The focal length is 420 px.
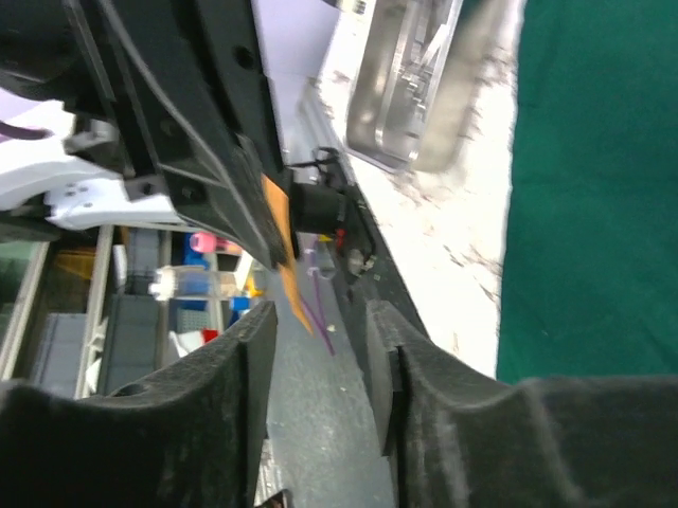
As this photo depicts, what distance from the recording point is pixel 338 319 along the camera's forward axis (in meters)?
0.540

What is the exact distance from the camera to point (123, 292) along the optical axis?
2.399m

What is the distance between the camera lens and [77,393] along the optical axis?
2035 mm

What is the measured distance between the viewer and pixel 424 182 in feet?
1.303

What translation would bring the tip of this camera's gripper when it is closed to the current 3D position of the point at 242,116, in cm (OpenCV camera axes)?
(-3.0, -6.9, 0.4)

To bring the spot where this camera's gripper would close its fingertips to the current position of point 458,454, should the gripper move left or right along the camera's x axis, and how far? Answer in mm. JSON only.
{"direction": "right", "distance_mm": 22}

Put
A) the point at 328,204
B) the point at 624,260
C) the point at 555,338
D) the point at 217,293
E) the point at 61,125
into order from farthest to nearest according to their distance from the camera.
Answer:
the point at 217,293, the point at 328,204, the point at 61,125, the point at 555,338, the point at 624,260

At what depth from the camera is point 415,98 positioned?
412 mm

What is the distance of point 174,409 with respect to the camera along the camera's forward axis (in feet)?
0.178

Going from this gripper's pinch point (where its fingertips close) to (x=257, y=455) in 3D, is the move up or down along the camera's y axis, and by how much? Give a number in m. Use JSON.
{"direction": "down", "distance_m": 0.033}

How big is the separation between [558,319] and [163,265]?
2645 mm

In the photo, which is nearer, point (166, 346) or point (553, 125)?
point (553, 125)

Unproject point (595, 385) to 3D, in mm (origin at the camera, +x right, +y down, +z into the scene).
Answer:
(21, 11, 34)

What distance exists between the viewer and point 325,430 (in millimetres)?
552

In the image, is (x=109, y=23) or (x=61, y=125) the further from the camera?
(x=61, y=125)

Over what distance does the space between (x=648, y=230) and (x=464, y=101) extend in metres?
0.177

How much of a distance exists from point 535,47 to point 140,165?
0.262 meters

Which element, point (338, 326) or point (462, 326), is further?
point (338, 326)

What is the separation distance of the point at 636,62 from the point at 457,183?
151 millimetres

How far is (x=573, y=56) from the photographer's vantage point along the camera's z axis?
25.5 centimetres

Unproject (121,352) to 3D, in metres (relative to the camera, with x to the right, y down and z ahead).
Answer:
(-1.088, 0.481, 2.049)

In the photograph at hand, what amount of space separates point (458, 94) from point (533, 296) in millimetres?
170

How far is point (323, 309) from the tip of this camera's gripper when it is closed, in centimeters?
43.9

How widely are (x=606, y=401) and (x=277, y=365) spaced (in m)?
0.758

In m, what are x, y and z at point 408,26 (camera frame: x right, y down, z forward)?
(0.070, -0.239, 0.432)

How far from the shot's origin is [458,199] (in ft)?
1.153

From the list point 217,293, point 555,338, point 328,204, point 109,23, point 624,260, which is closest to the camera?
point 109,23
